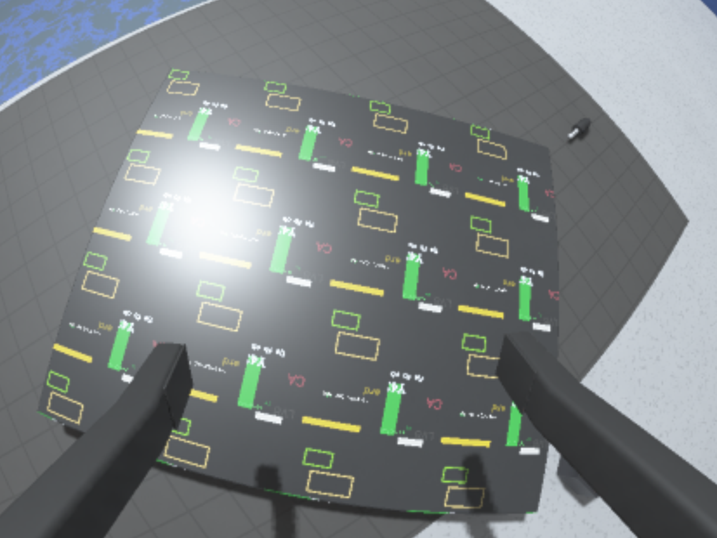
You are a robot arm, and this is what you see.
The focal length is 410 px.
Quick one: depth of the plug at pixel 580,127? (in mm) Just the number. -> 273
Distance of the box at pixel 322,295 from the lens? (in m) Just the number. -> 0.187
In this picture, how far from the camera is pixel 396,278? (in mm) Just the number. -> 196
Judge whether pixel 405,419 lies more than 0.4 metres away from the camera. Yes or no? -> No.
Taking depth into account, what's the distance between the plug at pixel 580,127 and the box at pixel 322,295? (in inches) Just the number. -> 9.5
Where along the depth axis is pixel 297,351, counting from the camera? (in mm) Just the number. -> 178
